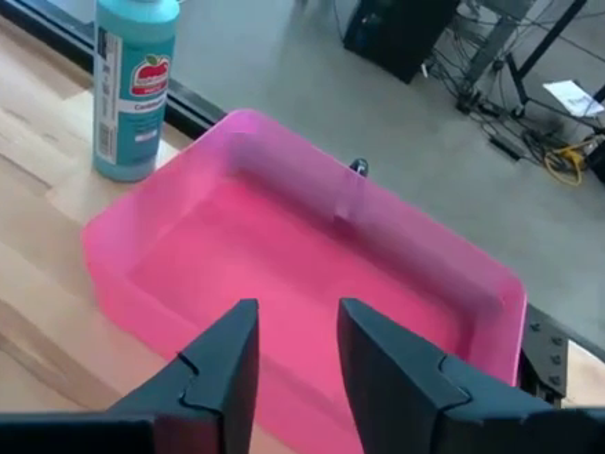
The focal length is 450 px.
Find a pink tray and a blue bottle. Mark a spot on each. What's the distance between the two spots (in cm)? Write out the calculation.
Pink tray: at (257, 221), depth: about 37.1 cm
Blue bottle: at (134, 21), depth: about 25.8 cm
Offset in the image plane: about 13.0 cm
Depth offset = 37.1 - 25.8 = 11.3 cm
Straight-line distance = sqrt(offset in the image plane^2 + depth offset^2) = sqrt(13.0^2 + 11.3^2) = 17.2 cm
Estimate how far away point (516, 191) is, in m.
2.155
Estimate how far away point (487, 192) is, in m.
2.086
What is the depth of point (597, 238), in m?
2.112
